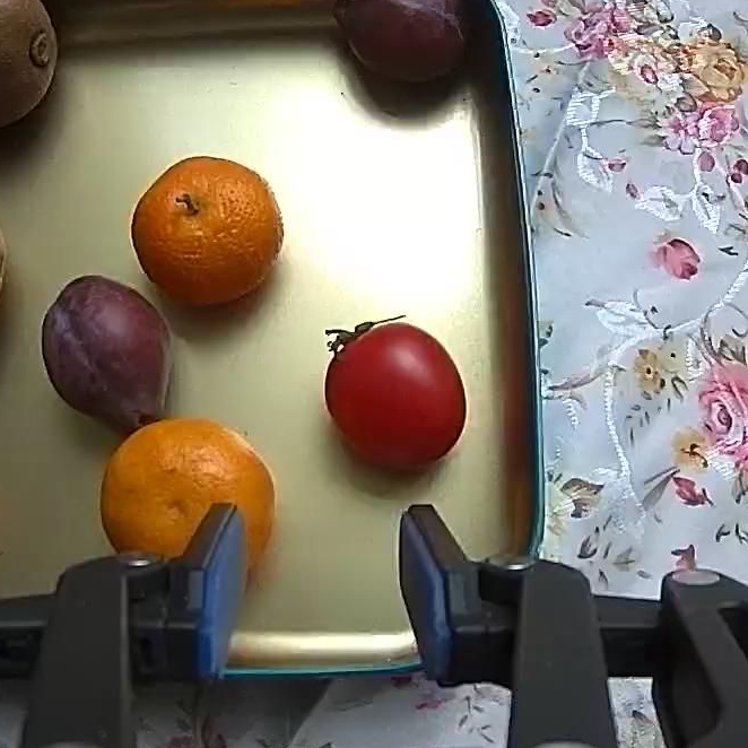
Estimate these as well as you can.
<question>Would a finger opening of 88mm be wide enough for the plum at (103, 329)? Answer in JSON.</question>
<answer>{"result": true}</answer>
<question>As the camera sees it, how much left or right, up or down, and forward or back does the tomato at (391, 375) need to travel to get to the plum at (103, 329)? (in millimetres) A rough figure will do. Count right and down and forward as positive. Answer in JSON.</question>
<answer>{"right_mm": -74, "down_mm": -11, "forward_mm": 6}</answer>
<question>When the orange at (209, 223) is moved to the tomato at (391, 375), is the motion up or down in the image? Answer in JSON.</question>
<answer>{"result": "down"}</answer>
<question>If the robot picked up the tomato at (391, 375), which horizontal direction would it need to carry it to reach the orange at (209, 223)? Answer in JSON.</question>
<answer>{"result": "left"}</answer>
